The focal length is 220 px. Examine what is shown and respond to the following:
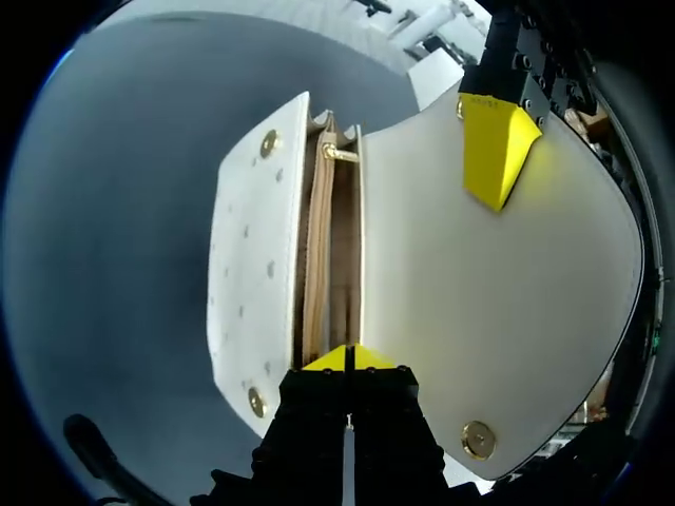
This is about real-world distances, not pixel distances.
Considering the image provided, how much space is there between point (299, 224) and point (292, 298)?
3.2 centimetres

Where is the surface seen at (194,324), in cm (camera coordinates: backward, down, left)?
(-16.9, 5.8, 14.5)

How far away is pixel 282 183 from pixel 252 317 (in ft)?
0.232

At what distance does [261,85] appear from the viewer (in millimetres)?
228

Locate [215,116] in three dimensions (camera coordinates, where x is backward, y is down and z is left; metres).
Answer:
(-0.193, -0.177, 0.160)

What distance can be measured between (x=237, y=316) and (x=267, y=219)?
6.3cm

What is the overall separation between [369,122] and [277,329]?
0.373 meters

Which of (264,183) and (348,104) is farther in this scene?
(348,104)

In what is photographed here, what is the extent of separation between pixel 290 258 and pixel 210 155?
7.78 inches

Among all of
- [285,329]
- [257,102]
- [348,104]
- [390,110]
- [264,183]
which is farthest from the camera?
[390,110]

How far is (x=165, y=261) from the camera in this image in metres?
0.159

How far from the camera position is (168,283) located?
159 millimetres

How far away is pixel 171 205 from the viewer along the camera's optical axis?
165mm

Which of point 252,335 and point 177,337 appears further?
point 177,337

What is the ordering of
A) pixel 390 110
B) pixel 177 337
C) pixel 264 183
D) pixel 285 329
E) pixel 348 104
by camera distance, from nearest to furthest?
1. pixel 285 329
2. pixel 264 183
3. pixel 177 337
4. pixel 348 104
5. pixel 390 110

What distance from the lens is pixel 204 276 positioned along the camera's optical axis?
18.1 cm

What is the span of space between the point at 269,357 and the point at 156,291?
15.1 cm

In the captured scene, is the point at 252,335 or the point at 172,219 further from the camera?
the point at 172,219

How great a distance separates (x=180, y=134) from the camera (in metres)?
0.169

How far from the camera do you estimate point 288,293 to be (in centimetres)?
9.2

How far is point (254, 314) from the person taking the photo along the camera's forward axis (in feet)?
0.355

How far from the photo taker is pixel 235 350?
0.411ft

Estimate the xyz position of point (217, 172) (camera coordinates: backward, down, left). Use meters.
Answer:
(-0.196, -0.096, 0.139)
